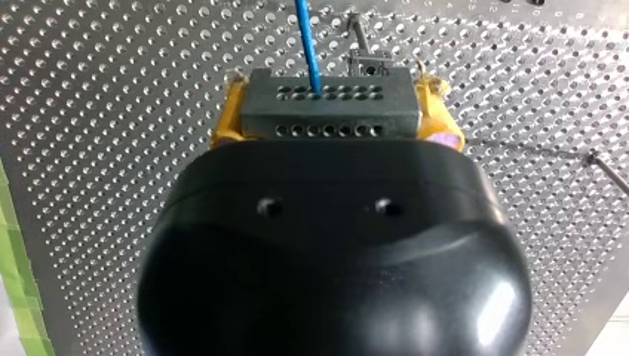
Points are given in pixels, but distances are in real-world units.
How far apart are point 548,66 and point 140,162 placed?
434mm

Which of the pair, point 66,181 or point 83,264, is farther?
point 83,264

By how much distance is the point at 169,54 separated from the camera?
16.81 inches

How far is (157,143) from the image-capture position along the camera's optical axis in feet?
1.59

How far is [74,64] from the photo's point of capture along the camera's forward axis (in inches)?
17.03

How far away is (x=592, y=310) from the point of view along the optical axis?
62.8 cm

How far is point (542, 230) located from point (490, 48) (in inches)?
9.85

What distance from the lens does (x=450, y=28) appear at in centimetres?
41.3

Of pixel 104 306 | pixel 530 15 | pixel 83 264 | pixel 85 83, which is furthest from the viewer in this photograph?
pixel 104 306

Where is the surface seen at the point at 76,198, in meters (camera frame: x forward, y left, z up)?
(0.523, 0.278, -0.018)

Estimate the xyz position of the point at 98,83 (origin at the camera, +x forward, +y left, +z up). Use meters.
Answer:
(0.443, 0.213, 0.098)

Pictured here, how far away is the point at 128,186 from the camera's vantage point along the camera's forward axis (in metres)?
0.51

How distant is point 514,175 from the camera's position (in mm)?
503

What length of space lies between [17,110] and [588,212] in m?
0.65

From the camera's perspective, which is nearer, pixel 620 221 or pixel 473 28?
pixel 473 28

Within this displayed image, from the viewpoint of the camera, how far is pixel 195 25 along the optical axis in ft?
1.35

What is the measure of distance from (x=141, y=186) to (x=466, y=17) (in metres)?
0.39

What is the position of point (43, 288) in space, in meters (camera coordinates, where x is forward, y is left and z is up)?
(0.608, 0.368, -0.144)

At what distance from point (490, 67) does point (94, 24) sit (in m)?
0.38

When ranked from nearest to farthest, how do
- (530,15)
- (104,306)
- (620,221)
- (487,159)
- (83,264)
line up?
(530,15)
(487,159)
(620,221)
(83,264)
(104,306)

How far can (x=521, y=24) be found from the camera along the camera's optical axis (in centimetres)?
41.1

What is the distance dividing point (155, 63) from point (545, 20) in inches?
14.50

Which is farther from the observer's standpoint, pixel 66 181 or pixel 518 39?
pixel 66 181
